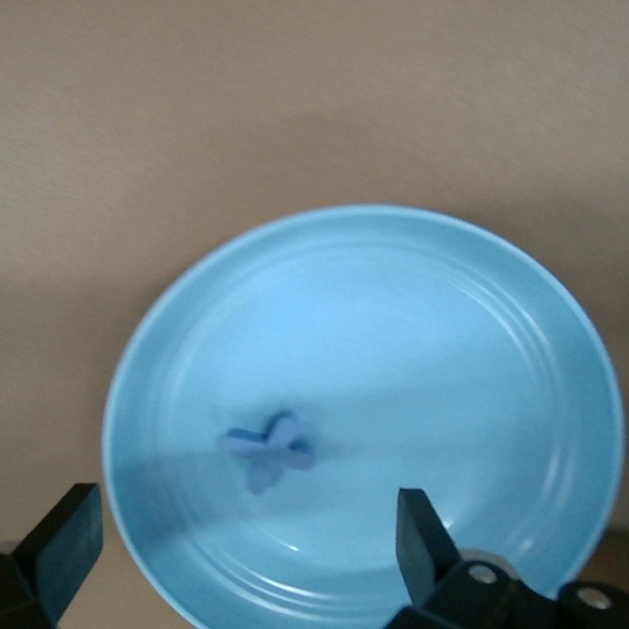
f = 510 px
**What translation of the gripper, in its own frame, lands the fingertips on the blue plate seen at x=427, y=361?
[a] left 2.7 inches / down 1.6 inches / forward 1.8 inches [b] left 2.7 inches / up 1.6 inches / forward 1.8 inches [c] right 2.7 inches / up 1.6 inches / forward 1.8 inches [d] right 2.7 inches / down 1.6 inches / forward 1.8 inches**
c

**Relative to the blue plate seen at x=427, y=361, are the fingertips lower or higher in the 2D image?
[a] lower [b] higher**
a

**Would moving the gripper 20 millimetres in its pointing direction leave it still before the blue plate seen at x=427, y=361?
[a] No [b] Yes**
b

